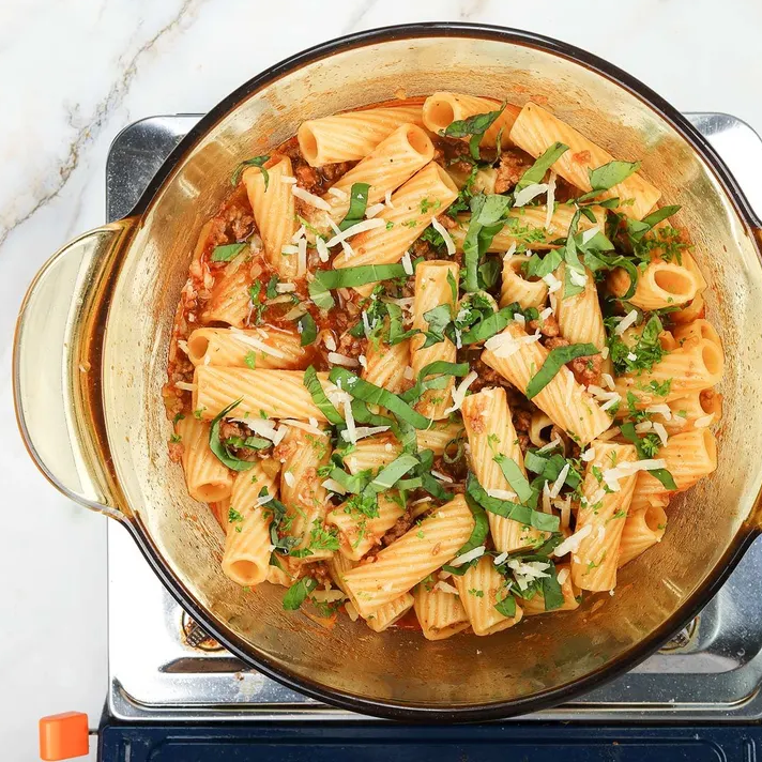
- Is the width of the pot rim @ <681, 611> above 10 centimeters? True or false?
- true
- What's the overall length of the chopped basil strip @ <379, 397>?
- 4.0 centimeters
